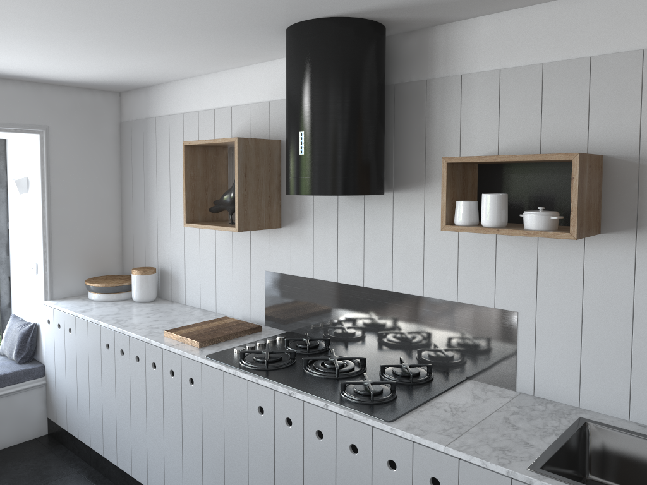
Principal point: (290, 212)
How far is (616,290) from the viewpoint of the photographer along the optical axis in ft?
5.99

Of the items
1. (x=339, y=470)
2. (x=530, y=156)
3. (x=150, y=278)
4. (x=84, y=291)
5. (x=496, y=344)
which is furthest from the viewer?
(x=84, y=291)

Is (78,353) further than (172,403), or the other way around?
(78,353)

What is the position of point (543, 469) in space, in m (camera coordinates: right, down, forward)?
(0.70, 0.71, 1.53)

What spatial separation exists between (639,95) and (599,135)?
160 millimetres

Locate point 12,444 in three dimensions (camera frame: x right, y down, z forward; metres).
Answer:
(-1.76, 1.46, 3.52)

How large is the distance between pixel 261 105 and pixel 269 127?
0.14 metres

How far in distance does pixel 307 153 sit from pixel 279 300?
1.02 meters

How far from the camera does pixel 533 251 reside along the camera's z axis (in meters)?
2.00

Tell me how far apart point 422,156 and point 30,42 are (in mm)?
1797

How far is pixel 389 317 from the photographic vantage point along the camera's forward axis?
2.44 metres

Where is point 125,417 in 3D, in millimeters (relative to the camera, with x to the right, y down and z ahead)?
(-873, 1082, 2951)

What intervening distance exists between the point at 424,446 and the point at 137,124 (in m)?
2.88

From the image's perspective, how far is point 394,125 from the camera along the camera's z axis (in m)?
2.38

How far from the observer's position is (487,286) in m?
2.13

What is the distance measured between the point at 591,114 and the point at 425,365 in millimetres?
1107

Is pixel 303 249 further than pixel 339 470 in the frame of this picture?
Yes

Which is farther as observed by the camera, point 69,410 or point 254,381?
point 69,410

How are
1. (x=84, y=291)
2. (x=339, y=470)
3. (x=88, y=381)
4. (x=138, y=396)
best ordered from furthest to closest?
(x=84, y=291) > (x=88, y=381) > (x=138, y=396) > (x=339, y=470)

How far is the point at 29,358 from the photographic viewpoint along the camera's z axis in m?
3.69

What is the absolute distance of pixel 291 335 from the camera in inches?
110

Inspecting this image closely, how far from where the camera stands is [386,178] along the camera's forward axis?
95.5 inches

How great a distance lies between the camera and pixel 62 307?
11.3ft
